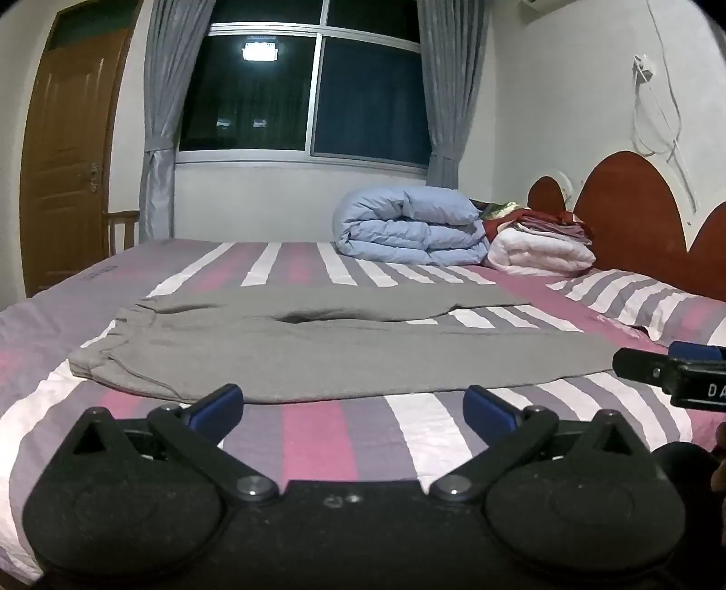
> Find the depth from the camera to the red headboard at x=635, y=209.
About 952mm.
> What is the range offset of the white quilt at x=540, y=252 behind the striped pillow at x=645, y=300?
About 474mm.
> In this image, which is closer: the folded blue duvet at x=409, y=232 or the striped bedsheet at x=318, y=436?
The striped bedsheet.
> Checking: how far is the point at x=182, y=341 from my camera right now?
About 411mm.
